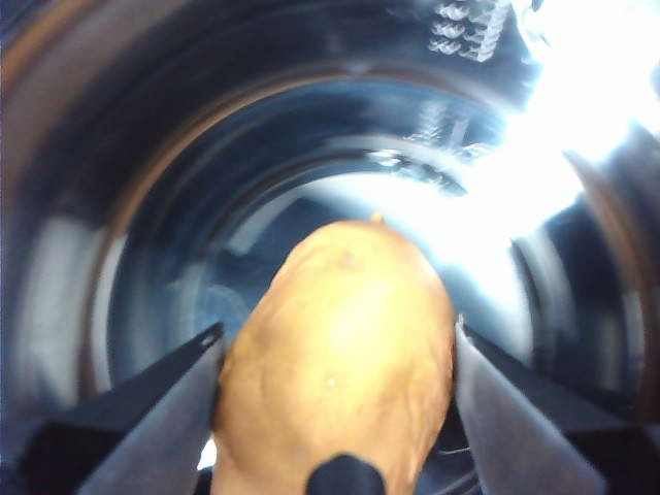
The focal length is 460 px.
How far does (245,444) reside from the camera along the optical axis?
4.27 inches

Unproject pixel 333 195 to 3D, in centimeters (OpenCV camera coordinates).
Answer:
(-0.2, -2.0, 18.7)

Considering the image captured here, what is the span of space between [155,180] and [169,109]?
0.026m

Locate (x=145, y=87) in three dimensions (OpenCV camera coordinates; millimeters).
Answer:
(-58, -48, 141)

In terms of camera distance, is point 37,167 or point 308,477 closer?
point 308,477

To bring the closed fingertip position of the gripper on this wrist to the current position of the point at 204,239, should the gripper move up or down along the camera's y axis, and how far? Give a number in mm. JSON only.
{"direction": "up", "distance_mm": 28}

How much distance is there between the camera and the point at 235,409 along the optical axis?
0.113 metres

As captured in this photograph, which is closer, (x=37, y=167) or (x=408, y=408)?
(x=408, y=408)

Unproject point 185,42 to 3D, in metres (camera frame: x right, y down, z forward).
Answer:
(-0.045, -0.060, 0.138)

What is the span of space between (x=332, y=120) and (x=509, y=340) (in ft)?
0.348

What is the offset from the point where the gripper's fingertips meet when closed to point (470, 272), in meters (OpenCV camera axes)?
(0.051, -0.016, 0.046)

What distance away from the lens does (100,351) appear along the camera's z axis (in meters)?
0.158

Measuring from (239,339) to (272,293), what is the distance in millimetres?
15

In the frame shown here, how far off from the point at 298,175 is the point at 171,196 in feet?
0.159

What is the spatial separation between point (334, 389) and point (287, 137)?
0.340 ft

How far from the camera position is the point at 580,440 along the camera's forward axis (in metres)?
0.088

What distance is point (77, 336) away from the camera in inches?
5.98

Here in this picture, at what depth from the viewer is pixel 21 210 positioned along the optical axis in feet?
0.429

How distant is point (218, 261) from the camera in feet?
0.597

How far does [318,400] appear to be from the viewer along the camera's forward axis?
10.1cm

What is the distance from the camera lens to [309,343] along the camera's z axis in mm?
106

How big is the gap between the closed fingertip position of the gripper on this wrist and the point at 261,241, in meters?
0.066

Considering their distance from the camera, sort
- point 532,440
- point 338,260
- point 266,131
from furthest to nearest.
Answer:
point 266,131
point 338,260
point 532,440

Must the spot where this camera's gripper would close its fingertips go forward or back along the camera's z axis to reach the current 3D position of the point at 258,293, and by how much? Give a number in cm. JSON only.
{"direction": "forward", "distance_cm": 4.9}

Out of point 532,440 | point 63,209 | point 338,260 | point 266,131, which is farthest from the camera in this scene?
point 266,131

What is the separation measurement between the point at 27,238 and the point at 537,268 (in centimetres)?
16.5
